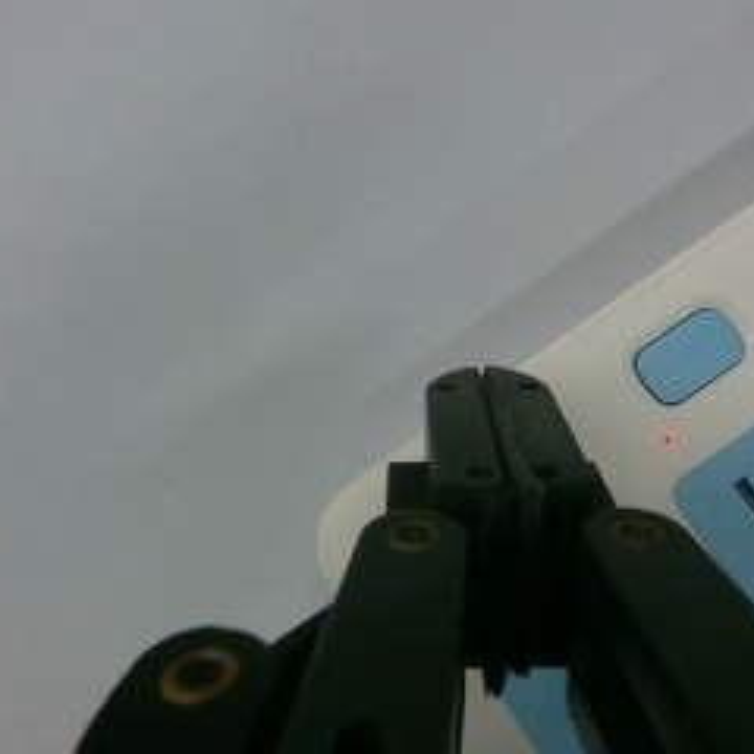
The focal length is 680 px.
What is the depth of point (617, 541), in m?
0.07
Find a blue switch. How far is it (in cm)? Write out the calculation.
Location: (689, 356)
Edge pixels: (646, 385), (734, 324)
Size in pixels = sqrt((734 - 646)**2 + (385 - 324)**2) = 107 px
Physical size ~ 1.8 cm
Distance = focal length * physical size / size in pixels = 680 * 1.8 / 107 = 11.4 cm
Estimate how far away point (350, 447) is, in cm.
15.4
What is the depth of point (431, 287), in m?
0.16
